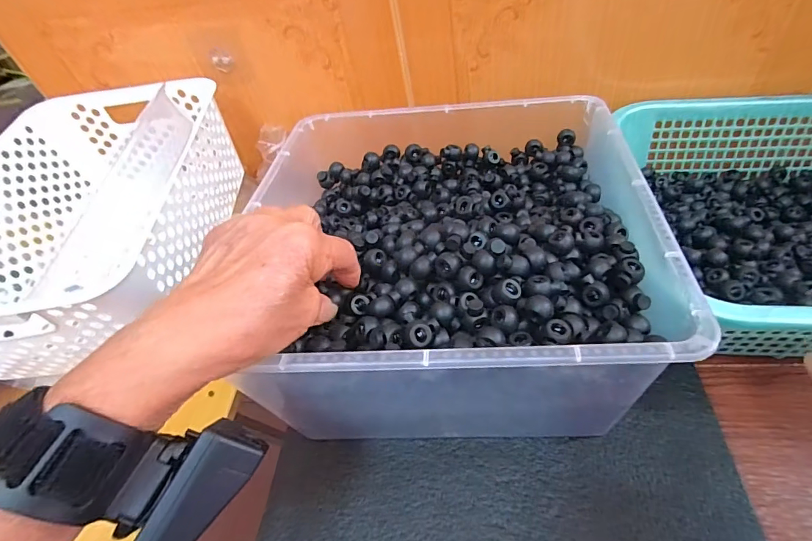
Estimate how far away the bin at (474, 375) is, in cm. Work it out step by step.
Edges: (267, 360), (708, 357)
Actual size ~ 38.2 cm
Size in pixels = sqrt((708 - 267)**2 + (360 - 357)**2) = 441 px
Focal length ~ 430 px
Depth = focal length * actual size / size in pixels = 430 * 38.2 / 441 = 37.2 cm
